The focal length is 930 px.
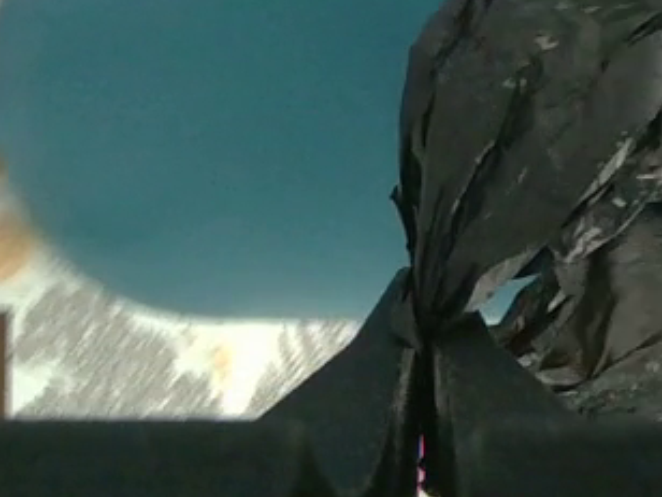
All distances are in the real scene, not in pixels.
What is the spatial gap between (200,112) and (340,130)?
0.06 meters

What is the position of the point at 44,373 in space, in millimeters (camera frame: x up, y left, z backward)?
(-53, 124, -429)

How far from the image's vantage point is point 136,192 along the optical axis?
1.125ft

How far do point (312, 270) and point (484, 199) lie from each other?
0.657 ft

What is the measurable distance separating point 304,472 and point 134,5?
30.1 cm

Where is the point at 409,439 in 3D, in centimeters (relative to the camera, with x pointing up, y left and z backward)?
(-1.6, -0.7, -8.0)

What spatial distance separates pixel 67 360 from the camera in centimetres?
43.9

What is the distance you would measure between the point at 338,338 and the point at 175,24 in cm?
31.9

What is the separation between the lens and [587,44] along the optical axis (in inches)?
5.39

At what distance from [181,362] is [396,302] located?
1.240 ft

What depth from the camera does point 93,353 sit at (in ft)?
1.48

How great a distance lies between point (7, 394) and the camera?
40.6 cm

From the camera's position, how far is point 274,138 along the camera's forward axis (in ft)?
0.95

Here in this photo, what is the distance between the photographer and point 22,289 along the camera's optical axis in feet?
1.39

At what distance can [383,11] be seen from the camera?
243mm

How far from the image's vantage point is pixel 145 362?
473 millimetres

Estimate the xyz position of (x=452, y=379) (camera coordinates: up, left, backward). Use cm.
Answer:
(-1.3, -1.3, -9.7)
